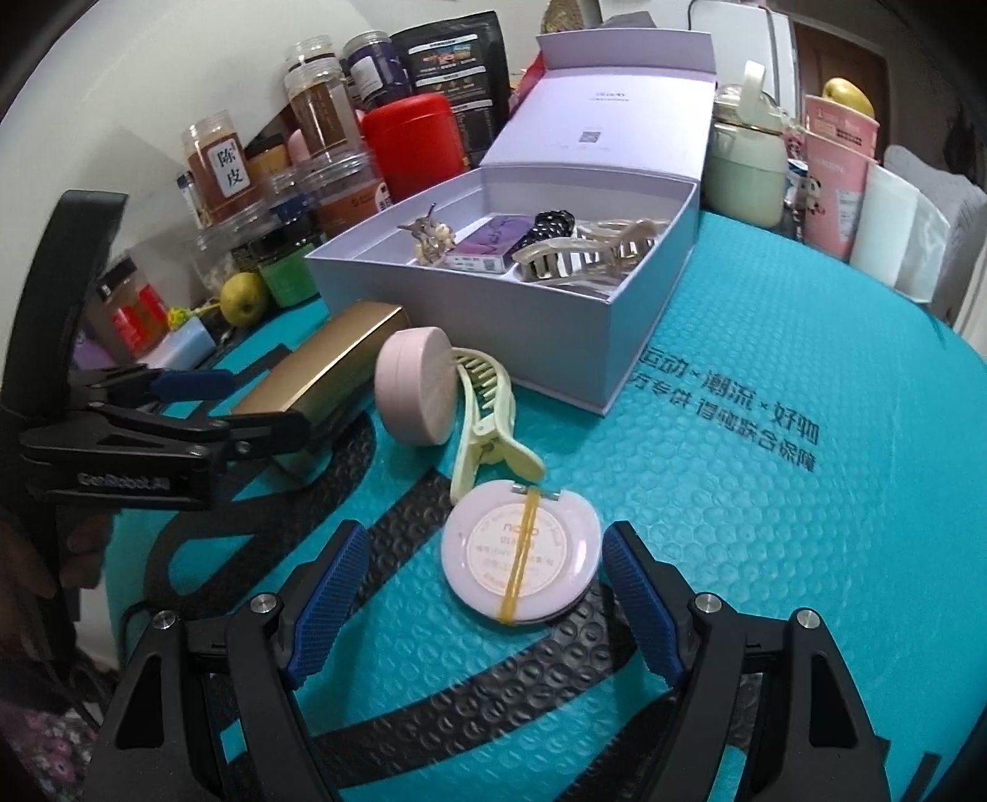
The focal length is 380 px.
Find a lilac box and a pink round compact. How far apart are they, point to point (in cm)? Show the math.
Lilac box: at (608, 137), depth ≈ 27.0 cm
Pink round compact: at (416, 369), depth ≈ 14.0 cm
Difference across the image ≈ 28.4 cm
Depth difference = 27.0 - 14.0 = 13.0 cm
Distance = √(difference across the image² + depth difference²) = √(28.4² + 13.0²) = 31.2 cm
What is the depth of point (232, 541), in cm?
15.5
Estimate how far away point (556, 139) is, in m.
0.296
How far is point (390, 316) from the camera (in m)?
0.183
